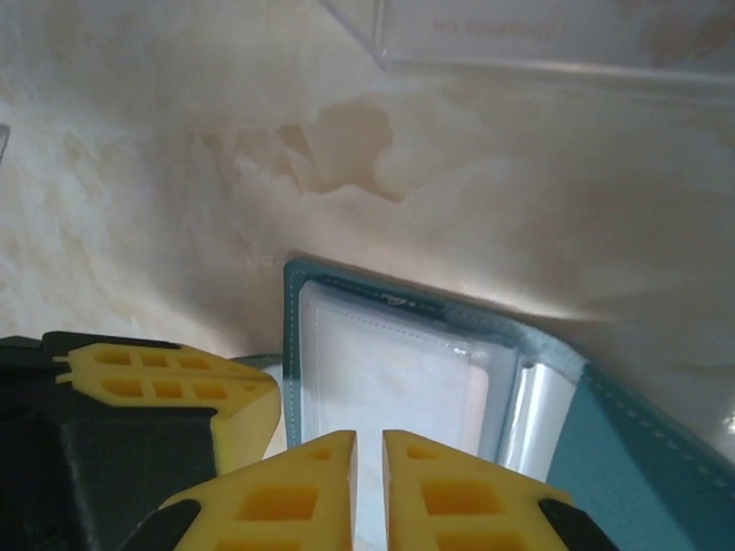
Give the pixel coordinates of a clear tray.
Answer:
[517, 35]

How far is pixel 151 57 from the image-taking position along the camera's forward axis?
16.0 centimetres

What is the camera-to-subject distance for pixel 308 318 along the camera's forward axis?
0.487ft

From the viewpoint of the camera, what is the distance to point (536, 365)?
11.3cm

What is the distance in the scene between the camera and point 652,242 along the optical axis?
0.321 feet

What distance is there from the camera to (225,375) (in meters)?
0.145

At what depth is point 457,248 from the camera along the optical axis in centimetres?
12.3

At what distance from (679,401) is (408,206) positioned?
8.2 centimetres

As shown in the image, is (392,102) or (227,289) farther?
(227,289)

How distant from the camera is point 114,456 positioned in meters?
0.105

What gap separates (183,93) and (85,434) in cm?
11.6

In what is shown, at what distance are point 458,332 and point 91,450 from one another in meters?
0.093

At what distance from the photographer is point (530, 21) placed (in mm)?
96

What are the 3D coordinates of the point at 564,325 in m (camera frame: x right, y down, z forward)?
(0.050, 0.011, 0.114)

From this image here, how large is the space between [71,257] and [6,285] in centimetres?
10.6

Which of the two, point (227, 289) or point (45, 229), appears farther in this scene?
point (45, 229)

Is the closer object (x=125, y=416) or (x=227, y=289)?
(x=125, y=416)

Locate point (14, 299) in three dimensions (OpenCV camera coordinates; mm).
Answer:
(-240, 13, 303)
